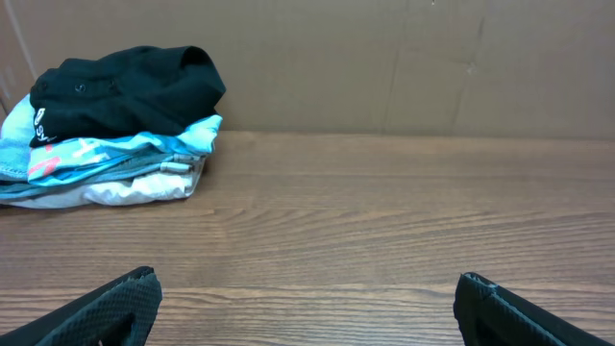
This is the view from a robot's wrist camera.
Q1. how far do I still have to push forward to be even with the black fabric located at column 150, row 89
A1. 13.1in

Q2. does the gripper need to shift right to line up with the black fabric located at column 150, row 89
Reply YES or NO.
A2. NO

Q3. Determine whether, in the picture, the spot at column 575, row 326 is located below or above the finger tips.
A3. below

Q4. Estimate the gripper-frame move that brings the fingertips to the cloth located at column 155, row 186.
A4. 7.5in left, 4.4in down, 10.6in forward

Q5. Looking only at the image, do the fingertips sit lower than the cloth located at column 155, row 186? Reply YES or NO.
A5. YES

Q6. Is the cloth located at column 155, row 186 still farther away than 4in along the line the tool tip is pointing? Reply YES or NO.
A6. YES

